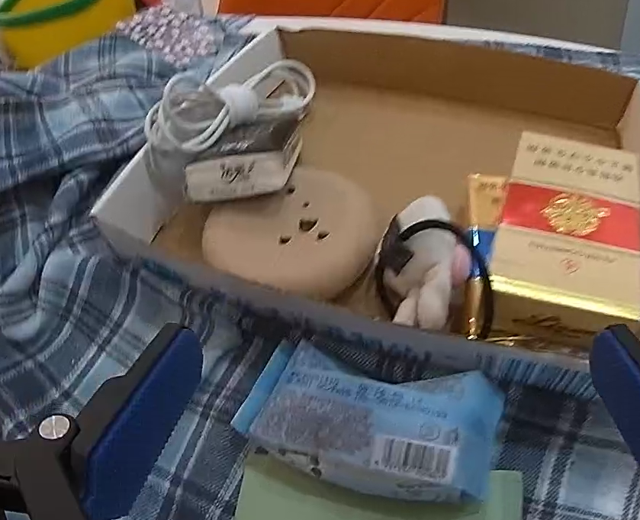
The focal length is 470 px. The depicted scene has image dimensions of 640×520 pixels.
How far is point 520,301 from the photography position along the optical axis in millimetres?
141

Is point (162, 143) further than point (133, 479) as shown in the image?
Yes

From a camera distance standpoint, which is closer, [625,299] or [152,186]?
[625,299]

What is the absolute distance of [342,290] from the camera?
195 mm

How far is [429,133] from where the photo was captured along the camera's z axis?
25.7 centimetres

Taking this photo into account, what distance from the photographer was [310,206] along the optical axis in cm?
21.5

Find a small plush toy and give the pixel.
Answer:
(428, 272)

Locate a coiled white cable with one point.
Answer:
[222, 112]

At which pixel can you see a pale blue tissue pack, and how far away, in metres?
(371, 421), 0.131 metres

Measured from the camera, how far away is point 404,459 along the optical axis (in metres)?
0.123

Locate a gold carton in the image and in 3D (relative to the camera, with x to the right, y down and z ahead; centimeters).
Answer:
(565, 242), at (8.5, -0.4, 14.7)

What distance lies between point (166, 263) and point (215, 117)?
0.091 metres

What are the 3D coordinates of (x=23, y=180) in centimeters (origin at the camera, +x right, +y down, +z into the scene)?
(-17.5, -3.8, 23.1)

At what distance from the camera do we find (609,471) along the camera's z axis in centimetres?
13.0

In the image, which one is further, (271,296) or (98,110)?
(98,110)

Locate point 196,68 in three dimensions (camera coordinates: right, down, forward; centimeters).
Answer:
(-10.4, -14.8, 34.5)

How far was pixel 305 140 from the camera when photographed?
0.877 ft

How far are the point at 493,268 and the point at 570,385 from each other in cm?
4.9

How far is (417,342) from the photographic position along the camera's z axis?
0.150 meters

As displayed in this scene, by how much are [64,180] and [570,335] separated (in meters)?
0.270

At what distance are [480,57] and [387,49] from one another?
58 mm
